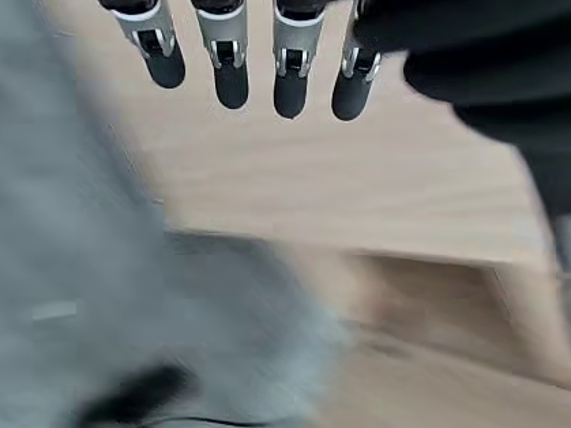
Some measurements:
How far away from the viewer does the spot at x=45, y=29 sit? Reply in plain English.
Relative to the camera, the spot at x=45, y=29 sits at a depth of 58.6 centimeters.
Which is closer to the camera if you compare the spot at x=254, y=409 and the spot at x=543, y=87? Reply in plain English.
Comparing how far the spot at x=254, y=409 and the spot at x=543, y=87 are from the camera, the nearer is the spot at x=543, y=87.
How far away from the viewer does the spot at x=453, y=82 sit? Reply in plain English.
The camera is separated from the spot at x=453, y=82 by 7.6 centimeters.
